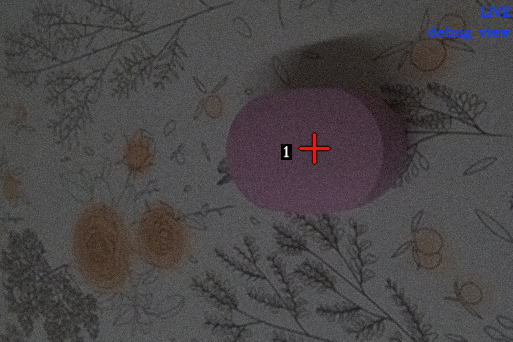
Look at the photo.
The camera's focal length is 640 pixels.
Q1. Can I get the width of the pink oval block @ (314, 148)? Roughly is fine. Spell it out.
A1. four centimetres

